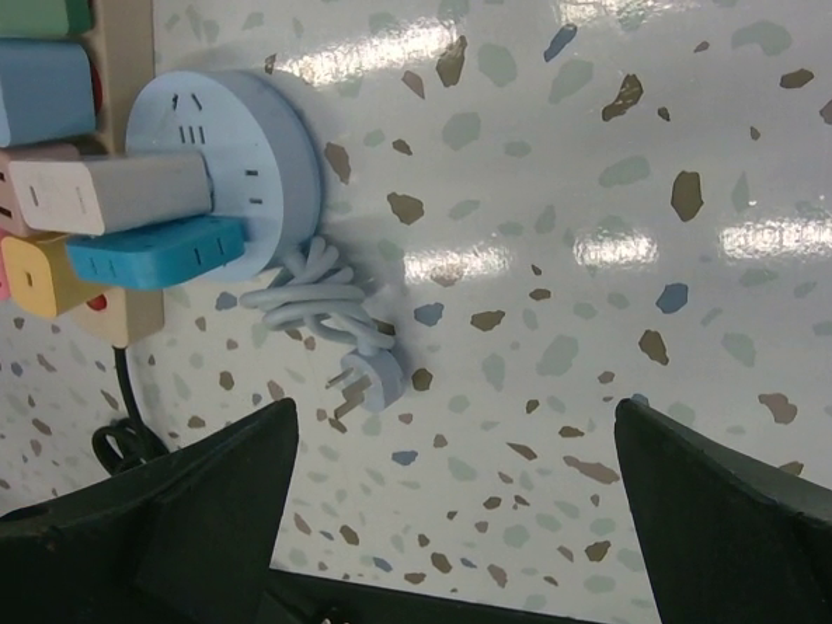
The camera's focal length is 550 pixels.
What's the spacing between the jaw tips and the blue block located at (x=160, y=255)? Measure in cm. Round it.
15 cm
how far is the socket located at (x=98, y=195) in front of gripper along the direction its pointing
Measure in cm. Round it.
10 cm
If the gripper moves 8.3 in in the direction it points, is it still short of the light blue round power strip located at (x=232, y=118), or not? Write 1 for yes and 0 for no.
0
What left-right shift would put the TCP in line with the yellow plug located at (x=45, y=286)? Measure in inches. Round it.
8 in left
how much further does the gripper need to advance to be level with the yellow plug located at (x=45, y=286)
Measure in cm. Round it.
12 cm
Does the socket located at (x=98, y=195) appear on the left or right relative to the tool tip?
left
